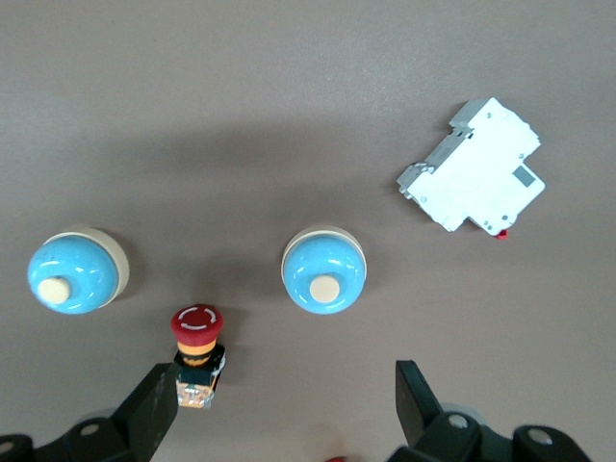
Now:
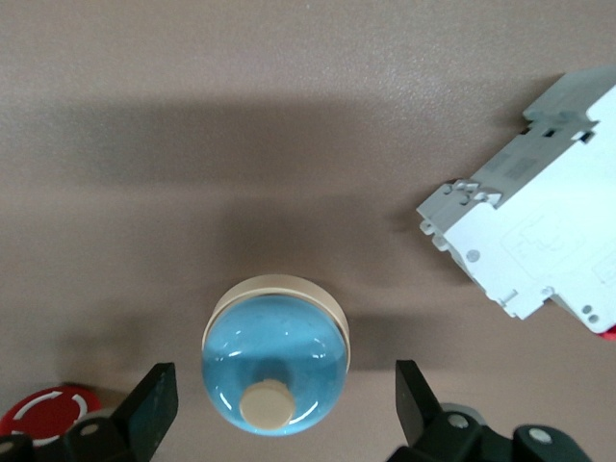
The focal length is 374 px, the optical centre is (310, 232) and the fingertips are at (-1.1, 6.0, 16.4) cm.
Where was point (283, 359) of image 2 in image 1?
[330, 267]
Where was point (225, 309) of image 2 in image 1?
[293, 246]
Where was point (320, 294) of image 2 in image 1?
[346, 233]
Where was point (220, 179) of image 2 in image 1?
[275, 174]
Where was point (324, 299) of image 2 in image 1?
[349, 236]
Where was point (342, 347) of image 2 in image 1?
[361, 261]
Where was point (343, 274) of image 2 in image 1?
[358, 222]
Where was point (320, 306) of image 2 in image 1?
[346, 239]
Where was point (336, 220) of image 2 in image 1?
[352, 191]
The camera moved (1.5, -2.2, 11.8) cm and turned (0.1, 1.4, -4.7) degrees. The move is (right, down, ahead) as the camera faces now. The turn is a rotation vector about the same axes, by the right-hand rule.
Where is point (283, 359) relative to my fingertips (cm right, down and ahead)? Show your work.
Same point in image 1: (330, 267)
Lens distortion: small
Without the rotation = (330, 267) rotated by (-0.1, -1.4, 4.7) degrees = (318, 269)
Parallax in y = 269 - 359 = -90 px
Pixels from centre = 269 - 232 = 37 px
Depth = (focal length × move down - pixels from centre × move ahead) / parallax = (374 × (-2.2) - 37 × 11.8) / (-90) = (-822.8 - 436.6) / (-90) = -1259.4 / (-90) = 14.0 cm
Right of the camera = (x - centre x) × depth / focal length = (283 - 310) × 14.0 / 374 = -1.0 cm
Down from the camera = (y - centre y) × depth / focal length = (359 - 232) × 14.0 / 374 = 4.8 cm
Offset = (right, down, depth) - fingertips = (-1.0, 4.8, 14.0) - (-1.1, 6.0, 16.4) = (0.1, -1.2, -2.4) cm
Is that point where the fingertips would close? maybe
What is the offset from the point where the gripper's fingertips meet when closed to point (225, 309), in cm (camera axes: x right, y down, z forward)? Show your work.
Same point in image 1: (293, 246)
Lens distortion: small
Without the rotation = (293, 246) rotated by (-0.1, -1.4, 4.7) degrees = (283, 245)
Parallax in y = 245 - 309 = -64 px
Pixels from centre = 245 - 232 = 13 px
Depth = (focal length × move down - pixels from centre × move ahead) / parallax = (374 × (-2.2) - 13 × 11.8) / (-64) = (-822.8 - 153.4) / (-64) = -976.2 / (-64) = 15.3 cm
Right of the camera = (x - centre x) × depth / focal length = (225 - 310) × 15.3 / 374 = -3.5 cm
Down from the camera = (y - centre y) × depth / focal length = (309 - 232) × 15.3 / 374 = 3.2 cm
Offset = (right, down, depth) - fingertips = (-3.5, 3.2, 15.3) - (-1.1, 6.0, 16.4) = (-2.4, -2.8, -1.1) cm
Is that point where the fingertips would close? no
